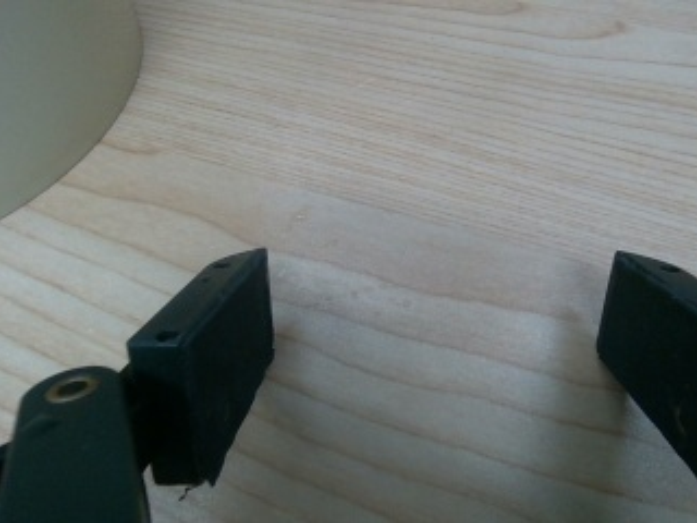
### Depth-wise, which is further back, pixel 218,286 or pixel 62,120?
Pixel 62,120.

### Depth of pixel 190,240 from the viewer?
12.4 cm.

### Is the separation between pixel 695,258 and the camera under 5 cm? True or false?
False.

### How much is the distance from pixel 447,391 to pixel 695,258?
7.1 cm.

### How far is pixel 678,482 from where the picture was taken?
8.8 cm.

